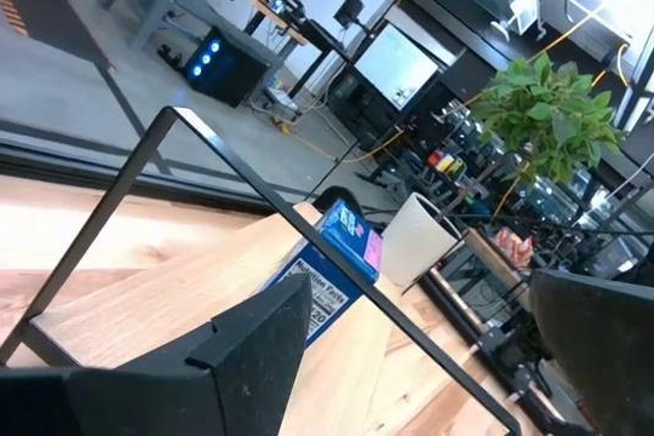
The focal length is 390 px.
Question: Looking at the gripper, is the blue box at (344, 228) off to its left or its right? Use a full sentence.
Answer: With the gripper as reference, the blue box sits to the left.

Question: Along the approach axis, how far is the blue box ahead of the jaws? Measure in centimeters. No need to be exact. Use a full sentence.
Answer: Along where the gripper points, the separation between its tips and the blue box is 10 centimeters.

